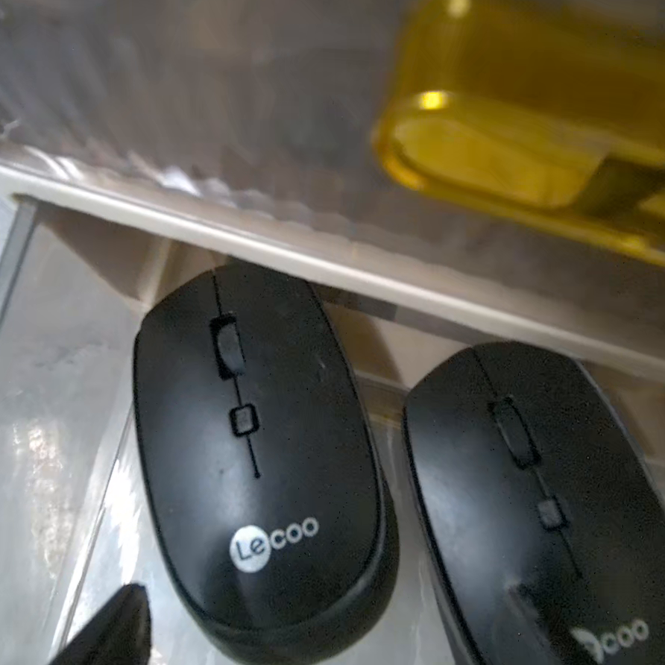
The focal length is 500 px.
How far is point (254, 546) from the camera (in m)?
0.11
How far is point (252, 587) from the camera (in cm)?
11.2
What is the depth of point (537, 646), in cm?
7.8
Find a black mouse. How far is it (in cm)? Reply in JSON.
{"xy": [275, 525], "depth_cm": 11.5}
